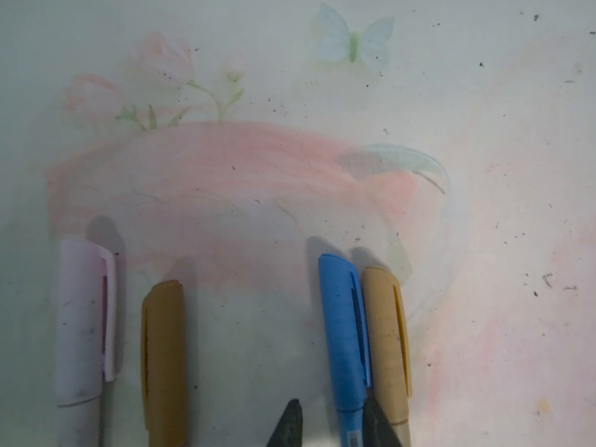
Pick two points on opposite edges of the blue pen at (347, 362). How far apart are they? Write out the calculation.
True span ~ 1.7 cm
Edge pixels: (329, 364), (369, 360)
Apparent span = sqrt((369 - 329)**2 + (364 - 360)**2) = 40 px
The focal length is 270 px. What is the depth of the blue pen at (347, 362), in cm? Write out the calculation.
Depth = focal length * true span / apparent span = 270 * 1.7 / 40 = 11.5 cm
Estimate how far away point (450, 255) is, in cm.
12.9
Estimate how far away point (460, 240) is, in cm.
13.0
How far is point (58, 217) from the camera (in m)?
0.118
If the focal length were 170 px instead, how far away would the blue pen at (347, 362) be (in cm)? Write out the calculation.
Depth = focal length * true span / apparent span = 170 * 1.7 / 40 = 7.2 cm
